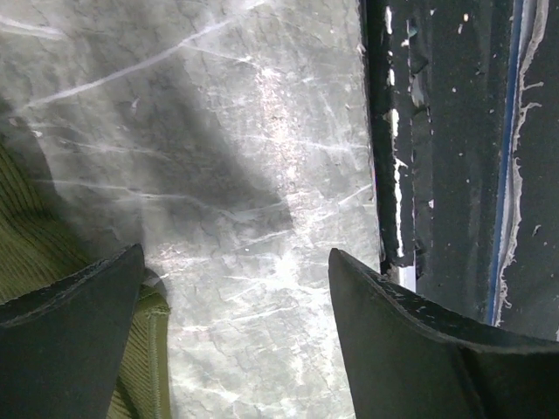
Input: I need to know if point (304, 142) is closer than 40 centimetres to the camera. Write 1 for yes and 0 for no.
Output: 1
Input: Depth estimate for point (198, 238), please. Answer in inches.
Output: 6 inches
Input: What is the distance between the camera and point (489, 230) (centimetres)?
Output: 21 centimetres
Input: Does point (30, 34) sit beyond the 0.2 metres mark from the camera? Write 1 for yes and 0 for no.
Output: 0
